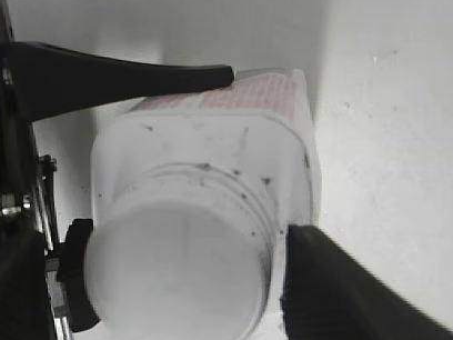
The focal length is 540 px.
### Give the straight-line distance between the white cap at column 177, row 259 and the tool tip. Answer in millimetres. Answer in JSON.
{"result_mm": 7}

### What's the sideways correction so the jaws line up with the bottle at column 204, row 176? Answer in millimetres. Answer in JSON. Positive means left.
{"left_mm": -9}

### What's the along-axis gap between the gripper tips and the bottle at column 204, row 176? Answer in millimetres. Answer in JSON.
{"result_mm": 11}

